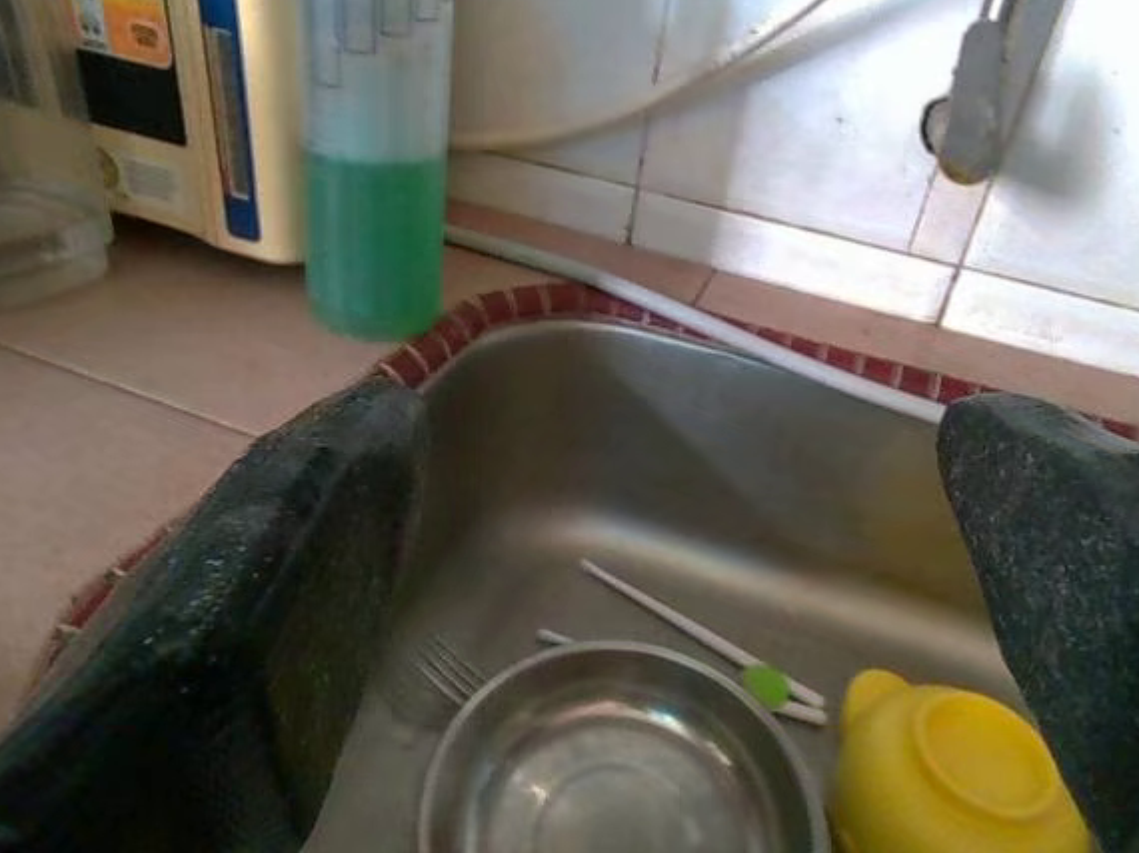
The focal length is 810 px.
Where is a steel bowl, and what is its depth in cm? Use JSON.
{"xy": [606, 752], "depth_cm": 38.1}
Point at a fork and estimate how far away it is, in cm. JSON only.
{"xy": [444, 664], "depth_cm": 39.7}
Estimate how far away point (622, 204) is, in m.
0.50
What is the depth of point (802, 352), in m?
0.42
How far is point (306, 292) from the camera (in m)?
0.37
